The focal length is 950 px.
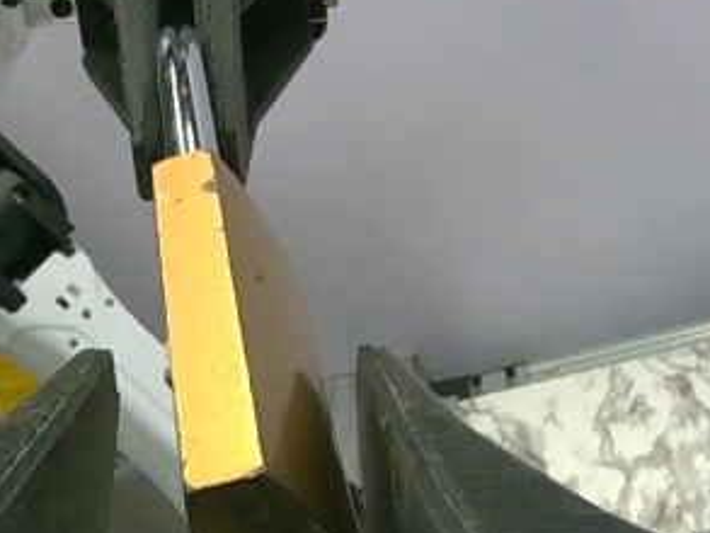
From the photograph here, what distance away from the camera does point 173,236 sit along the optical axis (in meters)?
0.121

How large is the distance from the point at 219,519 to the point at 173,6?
0.108m

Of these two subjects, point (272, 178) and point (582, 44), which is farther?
point (272, 178)

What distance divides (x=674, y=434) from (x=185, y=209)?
62.5 centimetres

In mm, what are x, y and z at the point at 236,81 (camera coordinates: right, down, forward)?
(-22, -34, 170)

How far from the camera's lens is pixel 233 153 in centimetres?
16.7

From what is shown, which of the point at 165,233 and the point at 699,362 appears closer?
the point at 165,233

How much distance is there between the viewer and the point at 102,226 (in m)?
0.800

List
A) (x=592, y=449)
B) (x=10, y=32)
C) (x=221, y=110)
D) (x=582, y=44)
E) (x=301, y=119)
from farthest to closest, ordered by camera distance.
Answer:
1. (x=301, y=119)
2. (x=582, y=44)
3. (x=10, y=32)
4. (x=221, y=110)
5. (x=592, y=449)

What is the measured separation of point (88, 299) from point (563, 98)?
0.386 metres

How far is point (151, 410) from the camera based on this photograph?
51.8cm

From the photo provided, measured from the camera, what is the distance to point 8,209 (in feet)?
1.647

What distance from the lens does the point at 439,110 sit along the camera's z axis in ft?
2.382

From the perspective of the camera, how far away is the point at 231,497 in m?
0.103

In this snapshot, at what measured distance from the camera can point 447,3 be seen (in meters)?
0.679

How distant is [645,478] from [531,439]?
4.1cm

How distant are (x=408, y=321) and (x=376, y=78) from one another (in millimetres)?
229

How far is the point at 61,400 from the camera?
4.72 inches

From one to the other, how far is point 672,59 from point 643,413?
0.837ft

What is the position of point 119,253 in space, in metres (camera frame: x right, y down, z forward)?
(-0.204, -0.012, 0.813)

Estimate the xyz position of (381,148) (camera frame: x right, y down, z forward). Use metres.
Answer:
(0.020, -0.092, 0.747)

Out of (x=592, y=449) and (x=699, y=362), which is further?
(x=699, y=362)

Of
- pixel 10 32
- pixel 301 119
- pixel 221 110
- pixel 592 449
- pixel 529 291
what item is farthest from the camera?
pixel 529 291
